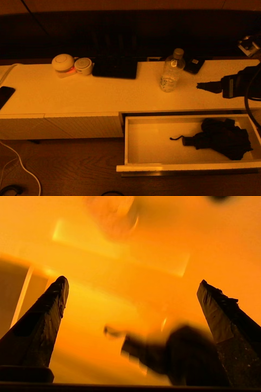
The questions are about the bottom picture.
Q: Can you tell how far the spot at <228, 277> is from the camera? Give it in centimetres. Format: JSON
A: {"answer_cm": 25.4}
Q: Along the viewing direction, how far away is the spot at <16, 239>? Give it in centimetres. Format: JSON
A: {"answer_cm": 32.0}
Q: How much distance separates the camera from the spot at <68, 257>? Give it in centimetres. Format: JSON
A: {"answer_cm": 29.9}
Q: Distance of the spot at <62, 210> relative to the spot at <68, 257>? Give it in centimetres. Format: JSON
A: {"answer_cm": 8.7}
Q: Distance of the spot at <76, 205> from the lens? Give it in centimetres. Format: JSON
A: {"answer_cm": 29.9}
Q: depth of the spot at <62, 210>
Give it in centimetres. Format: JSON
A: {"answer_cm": 30.4}
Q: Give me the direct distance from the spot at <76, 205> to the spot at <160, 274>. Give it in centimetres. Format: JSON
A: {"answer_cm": 19.0}
